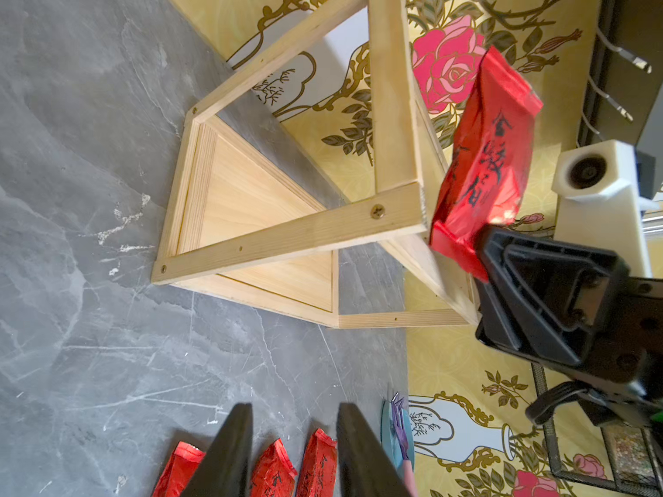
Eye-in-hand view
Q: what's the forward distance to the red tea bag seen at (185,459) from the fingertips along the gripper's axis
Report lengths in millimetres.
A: 87 millimetres
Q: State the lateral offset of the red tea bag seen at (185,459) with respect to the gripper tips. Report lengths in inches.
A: left 4 inches
